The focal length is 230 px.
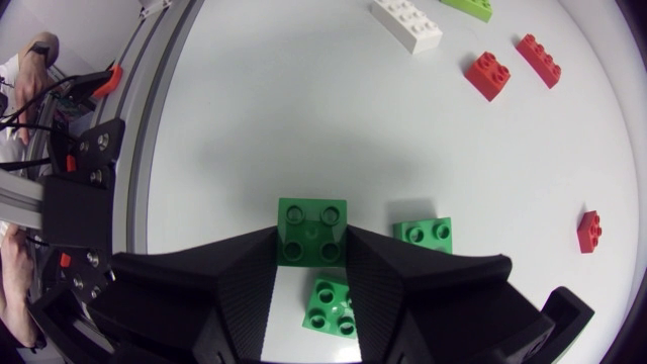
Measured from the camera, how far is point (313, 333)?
0.120 metres

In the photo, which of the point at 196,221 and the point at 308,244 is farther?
the point at 196,221

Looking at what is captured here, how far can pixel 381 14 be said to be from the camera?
0.166m

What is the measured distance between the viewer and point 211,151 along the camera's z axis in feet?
0.521

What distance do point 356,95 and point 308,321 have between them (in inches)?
5.85

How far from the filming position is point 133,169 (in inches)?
5.59

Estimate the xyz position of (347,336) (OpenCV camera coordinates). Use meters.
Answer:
(0.018, 0.090, 0.100)

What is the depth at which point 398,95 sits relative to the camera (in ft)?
0.506

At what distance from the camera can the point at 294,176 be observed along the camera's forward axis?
0.147m

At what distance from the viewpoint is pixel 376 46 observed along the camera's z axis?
16.8cm

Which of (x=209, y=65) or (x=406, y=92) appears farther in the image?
(x=209, y=65)

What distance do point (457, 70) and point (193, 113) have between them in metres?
0.227

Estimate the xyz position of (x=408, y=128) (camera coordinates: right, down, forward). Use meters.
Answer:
(0.065, -0.029, 0.147)

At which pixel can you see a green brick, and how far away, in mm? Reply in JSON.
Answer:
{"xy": [311, 229], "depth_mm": 105}

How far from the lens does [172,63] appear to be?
0.183 meters

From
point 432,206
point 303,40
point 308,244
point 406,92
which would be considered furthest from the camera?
point 303,40

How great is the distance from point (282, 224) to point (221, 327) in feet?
0.221

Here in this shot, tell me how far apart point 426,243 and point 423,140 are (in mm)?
71
